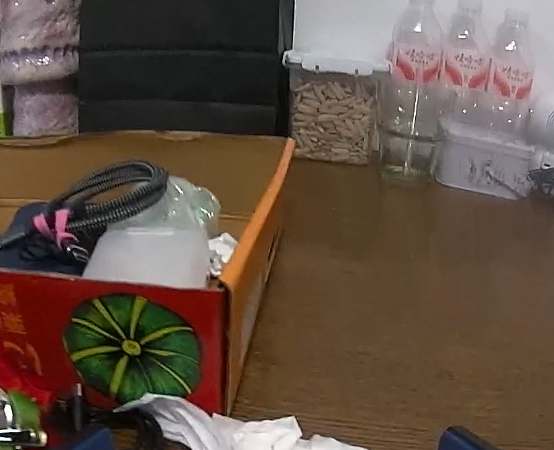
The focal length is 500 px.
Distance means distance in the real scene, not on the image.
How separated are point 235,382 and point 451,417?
0.339 feet

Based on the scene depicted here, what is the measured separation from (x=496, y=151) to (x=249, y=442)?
462mm

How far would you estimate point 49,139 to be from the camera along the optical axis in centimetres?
39.7

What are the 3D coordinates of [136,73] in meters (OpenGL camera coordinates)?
(-0.167, 0.187, -0.568)

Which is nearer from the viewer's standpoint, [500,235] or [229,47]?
[500,235]

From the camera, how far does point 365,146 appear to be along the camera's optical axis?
570 mm

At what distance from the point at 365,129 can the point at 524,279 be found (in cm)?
27.5

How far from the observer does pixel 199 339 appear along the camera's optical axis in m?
0.178

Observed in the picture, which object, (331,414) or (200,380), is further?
(331,414)

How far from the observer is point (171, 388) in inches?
7.48

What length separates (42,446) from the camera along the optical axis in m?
0.149

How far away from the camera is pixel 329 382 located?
0.233m

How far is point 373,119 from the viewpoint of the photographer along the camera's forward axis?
0.555 meters

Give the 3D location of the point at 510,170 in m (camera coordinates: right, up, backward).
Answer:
(0.259, 0.069, -0.517)

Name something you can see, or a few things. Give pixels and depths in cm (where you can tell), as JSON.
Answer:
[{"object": "dark wooden desk", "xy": [444, 296], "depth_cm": 31.3}, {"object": "black cable", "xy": [137, 448]}]

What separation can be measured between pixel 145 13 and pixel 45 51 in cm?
14.2

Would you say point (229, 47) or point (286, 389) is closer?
point (286, 389)

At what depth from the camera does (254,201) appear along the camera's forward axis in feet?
1.296
